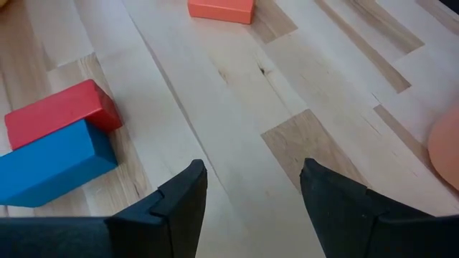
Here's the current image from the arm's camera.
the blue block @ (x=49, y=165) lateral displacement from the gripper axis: Left by 0.121 m
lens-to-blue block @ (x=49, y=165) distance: 0.140 m
